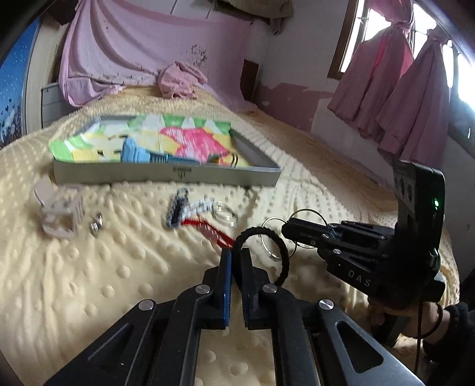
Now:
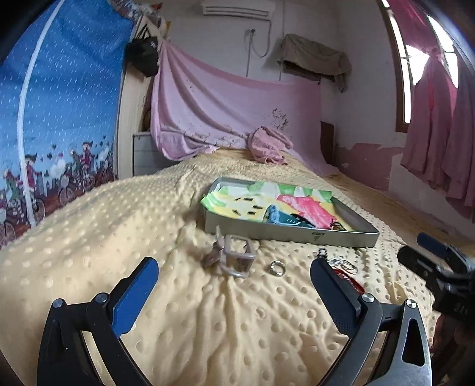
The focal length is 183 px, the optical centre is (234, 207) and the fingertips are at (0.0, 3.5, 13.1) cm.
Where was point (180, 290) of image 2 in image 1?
[12, 264]
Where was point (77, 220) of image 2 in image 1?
out of view
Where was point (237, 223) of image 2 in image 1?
[83, 167]
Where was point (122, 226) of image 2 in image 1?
out of view
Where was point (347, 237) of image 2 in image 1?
[232, 173]
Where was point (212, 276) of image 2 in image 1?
[42, 241]
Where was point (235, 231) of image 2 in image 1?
[82, 177]
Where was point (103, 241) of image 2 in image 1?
out of view
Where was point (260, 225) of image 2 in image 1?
[106, 165]
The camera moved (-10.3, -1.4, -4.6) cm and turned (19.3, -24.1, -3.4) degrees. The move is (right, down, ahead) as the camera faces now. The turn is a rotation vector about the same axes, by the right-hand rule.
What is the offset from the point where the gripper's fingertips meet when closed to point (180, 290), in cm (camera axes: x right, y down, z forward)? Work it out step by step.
In image 1: (12, 264)
Lens distortion: too large to triangulate
Depth ≈ 15.2 cm
Right of the camera ≈ -5.1 cm
Down from the camera ≈ 7.8 cm
Offset = (right, down, depth) - fingertips = (-5.1, 7.8, 15.2) - (0.0, 3.5, 13.1) = (-5.1, 4.3, 2.1) cm
Is that point where the fingertips would close? no
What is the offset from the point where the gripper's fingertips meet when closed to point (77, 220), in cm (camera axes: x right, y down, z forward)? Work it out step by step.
In image 1: out of view, so can't triangulate
Depth ≈ 16.7 cm
Right of the camera ≈ -19.9 cm
Down from the camera ≈ 1.7 cm
Offset = (right, down, depth) - fingertips = (-19.9, 1.7, 16.7) - (0.0, 3.5, 13.1) = (-19.9, -1.8, 3.6) cm
Is that point where the fingertips would close? no
